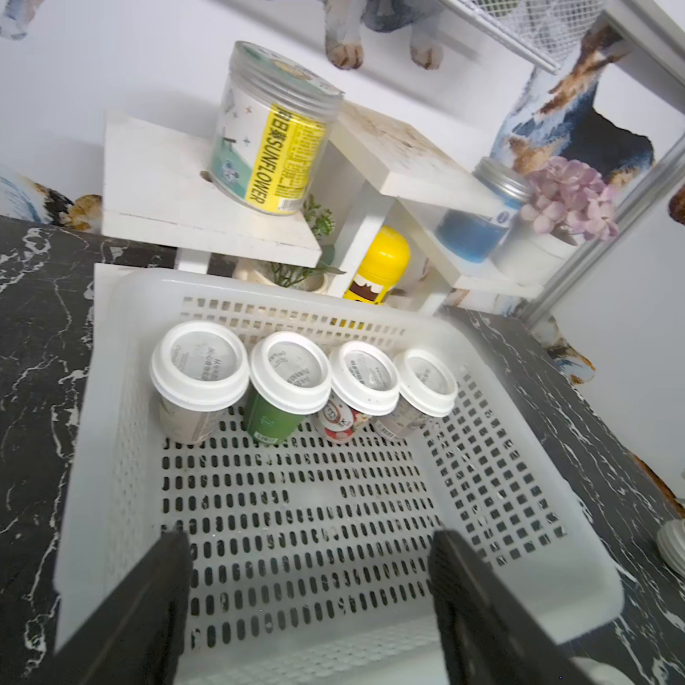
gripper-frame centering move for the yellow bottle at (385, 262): 8 centimetres to the right / 4 centimetres down
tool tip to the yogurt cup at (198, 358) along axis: 19 centimetres
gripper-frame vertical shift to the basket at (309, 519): 18 centimetres down
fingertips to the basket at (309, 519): 23 centimetres
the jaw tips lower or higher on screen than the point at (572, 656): Higher
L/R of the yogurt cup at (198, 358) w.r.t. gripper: Left
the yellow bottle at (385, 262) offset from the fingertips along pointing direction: 36 centimetres
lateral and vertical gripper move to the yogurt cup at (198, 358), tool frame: 9 centimetres to the left / 6 centimetres down
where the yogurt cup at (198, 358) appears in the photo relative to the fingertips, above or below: Above
